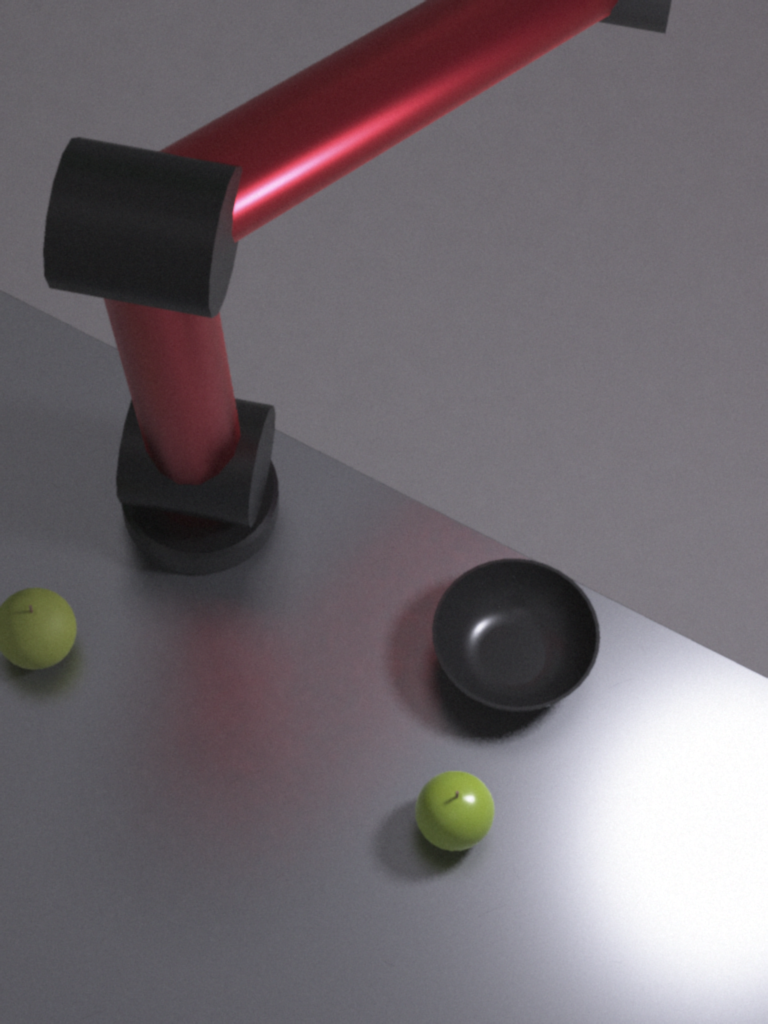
Measured from the camera, the bowl seen at column 516, row 634 is 7 ft away.
The spot at column 256, row 482 is at a depth of 7 ft.
The distance between the camera and the spot at column 380, row 51 comes out to 6 ft.
The camera is separated from the spot at column 473, row 583 by 7 ft.
The camera is separated from the spot at column 439, row 654 by 7 ft.
Looking through the camera, the spot at column 225, row 104 is about 11 ft away.
